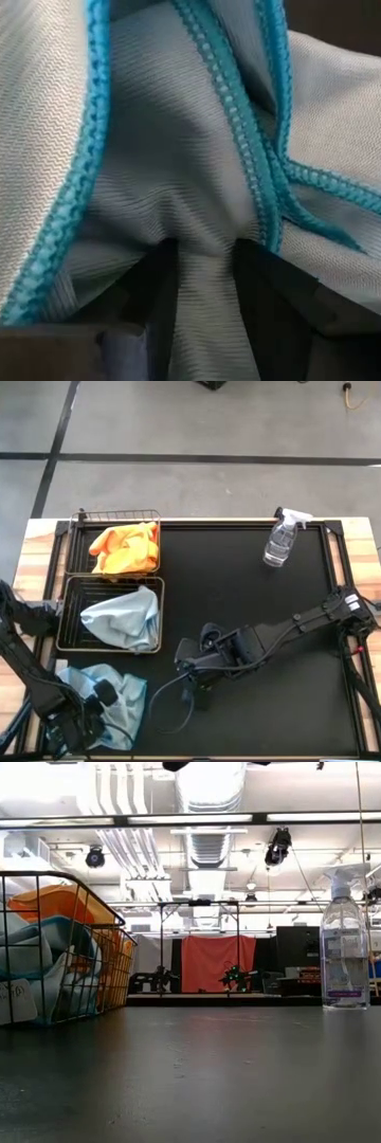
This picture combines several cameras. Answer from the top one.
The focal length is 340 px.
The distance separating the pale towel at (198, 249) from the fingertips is 0.5 centimetres.
